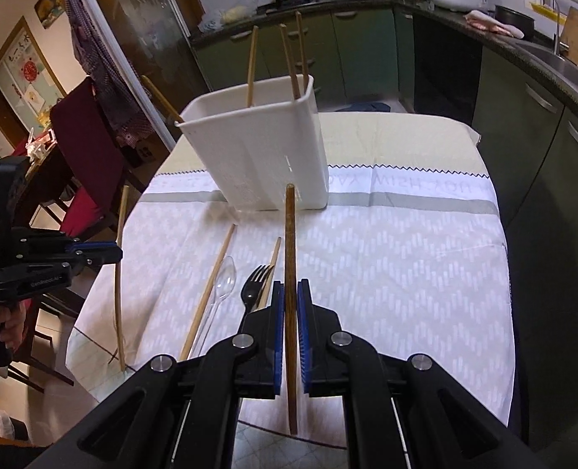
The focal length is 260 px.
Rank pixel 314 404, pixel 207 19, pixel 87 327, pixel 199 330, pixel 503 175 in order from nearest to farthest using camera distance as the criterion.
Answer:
pixel 314 404, pixel 199 330, pixel 87 327, pixel 503 175, pixel 207 19

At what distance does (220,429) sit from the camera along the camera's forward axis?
0.048m

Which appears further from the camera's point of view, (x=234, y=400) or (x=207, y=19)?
(x=207, y=19)

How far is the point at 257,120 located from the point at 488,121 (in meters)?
0.917

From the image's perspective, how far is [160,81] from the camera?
986 millimetres

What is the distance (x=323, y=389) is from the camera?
0.067 m

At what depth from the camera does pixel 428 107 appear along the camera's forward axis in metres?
1.161

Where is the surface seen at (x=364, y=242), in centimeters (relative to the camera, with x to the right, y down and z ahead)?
(8.5, 1.0, 28.4)

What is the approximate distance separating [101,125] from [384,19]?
5.612ft

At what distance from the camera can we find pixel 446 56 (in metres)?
0.765

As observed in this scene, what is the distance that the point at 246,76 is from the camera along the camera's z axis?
1.458 m

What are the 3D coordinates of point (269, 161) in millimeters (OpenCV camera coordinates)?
(-21, -76, 264)

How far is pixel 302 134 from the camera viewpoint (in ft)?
0.742

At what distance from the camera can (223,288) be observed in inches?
11.67

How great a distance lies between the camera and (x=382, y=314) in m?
0.236

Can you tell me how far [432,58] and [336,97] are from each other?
81.8 centimetres

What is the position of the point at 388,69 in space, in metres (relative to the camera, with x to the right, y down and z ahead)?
(0.675, -1.102, 1.388)

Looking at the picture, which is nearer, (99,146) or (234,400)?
(234,400)

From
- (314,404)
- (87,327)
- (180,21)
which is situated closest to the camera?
(314,404)

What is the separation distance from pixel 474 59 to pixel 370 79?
39.08 inches

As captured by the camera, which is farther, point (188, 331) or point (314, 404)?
point (188, 331)

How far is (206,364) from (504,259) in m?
0.311

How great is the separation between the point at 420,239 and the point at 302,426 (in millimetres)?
232
